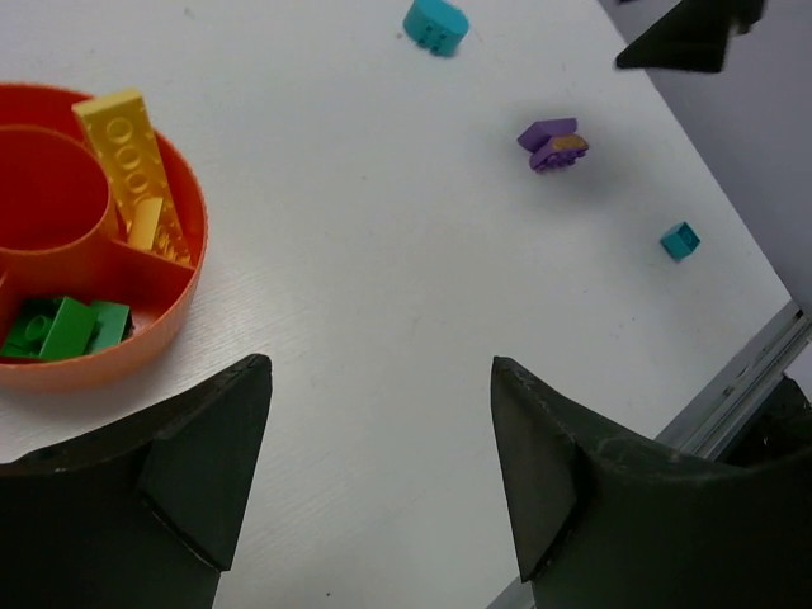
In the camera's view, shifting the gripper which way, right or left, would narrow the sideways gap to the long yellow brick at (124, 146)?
Left.
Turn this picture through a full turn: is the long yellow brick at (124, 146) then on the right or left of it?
Left.
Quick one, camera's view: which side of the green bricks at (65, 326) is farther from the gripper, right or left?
Left.
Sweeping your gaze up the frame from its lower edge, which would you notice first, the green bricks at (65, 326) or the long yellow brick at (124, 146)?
The green bricks.
